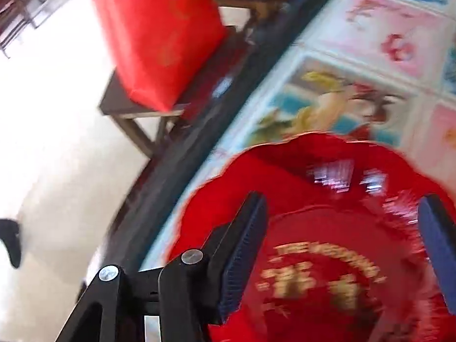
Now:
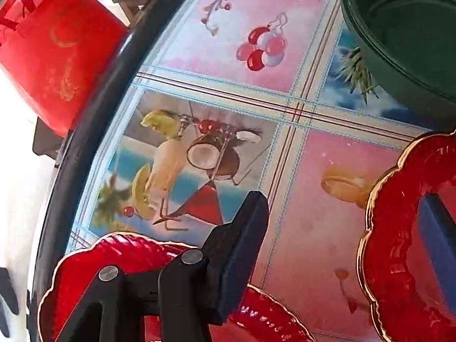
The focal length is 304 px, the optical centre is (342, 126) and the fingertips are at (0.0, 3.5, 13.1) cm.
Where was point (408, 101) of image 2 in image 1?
out of view
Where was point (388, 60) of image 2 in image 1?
out of view
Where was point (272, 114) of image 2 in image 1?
[410, 90]
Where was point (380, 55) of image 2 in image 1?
out of view
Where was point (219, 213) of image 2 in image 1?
[379, 144]
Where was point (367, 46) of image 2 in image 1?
out of view
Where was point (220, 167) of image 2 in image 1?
[374, 116]
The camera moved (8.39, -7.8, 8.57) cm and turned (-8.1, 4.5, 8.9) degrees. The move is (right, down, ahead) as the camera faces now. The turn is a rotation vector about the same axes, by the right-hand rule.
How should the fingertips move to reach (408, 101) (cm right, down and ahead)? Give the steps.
Match in image 1: out of view, so can't triangulate
Depth ≈ 17.9 cm
Right of the camera = (x - centre x) · depth / focal length = (408 - 342) · 17.9 / 304 = 3.9 cm
Down from the camera = (y - centre y) · depth / focal length = (101 - 126) · 17.9 / 304 = -1.5 cm
Offset = (right, down, depth) - fingertips = (3.9, -1.5, 17.9) - (0.0, 3.5, 13.1) = (3.9, -5.0, 4.8) cm
Would closing now pinch that exact spot? no
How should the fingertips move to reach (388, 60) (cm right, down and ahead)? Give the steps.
Match in image 1: out of view, so can't triangulate
Depth ≈ 15.4 cm
Right of the camera ≈ 2.4 cm
Down from the camera ≈ -3.5 cm
Offset = (right, down, depth) - fingertips = (2.4, -3.5, 15.4) - (0.0, 3.5, 13.1) = (2.4, -7.0, 2.3) cm
Would closing now pinch that exact spot? no
